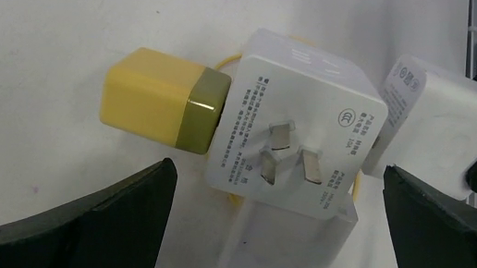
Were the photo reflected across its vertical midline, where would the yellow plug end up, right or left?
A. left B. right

B.

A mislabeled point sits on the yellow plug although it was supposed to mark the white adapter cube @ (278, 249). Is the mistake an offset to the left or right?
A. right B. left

B.

